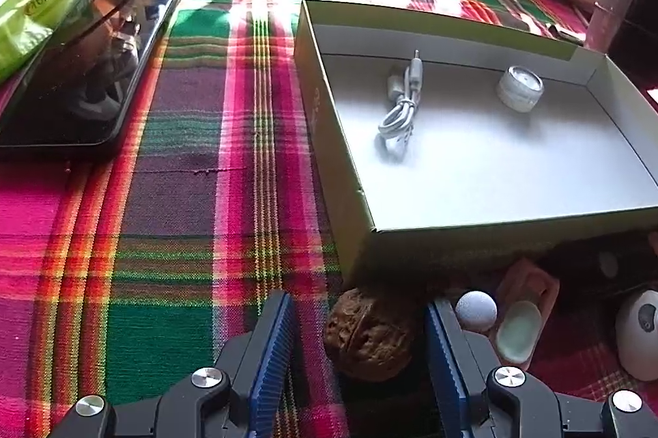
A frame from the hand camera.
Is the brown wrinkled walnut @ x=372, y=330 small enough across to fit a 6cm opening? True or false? True.
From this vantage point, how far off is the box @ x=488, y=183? Approximately 18.3cm.
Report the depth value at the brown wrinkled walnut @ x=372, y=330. Approximately 10.7cm.
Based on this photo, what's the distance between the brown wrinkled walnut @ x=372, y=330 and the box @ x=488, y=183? Approximately 10.6cm.
